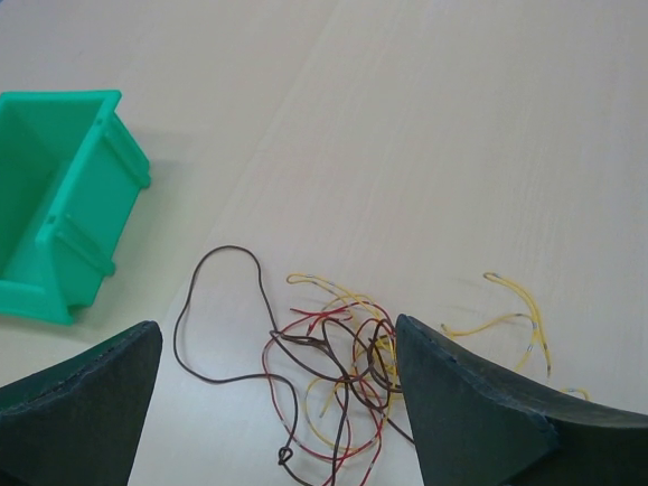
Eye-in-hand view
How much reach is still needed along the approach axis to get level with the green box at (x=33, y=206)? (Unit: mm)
227 millimetres
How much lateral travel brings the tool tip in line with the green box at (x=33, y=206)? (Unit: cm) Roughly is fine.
left 23 centimetres
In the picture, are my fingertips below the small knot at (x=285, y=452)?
no
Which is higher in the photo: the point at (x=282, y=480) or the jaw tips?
the jaw tips
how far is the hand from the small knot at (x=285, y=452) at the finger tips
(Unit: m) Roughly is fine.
0.15 metres
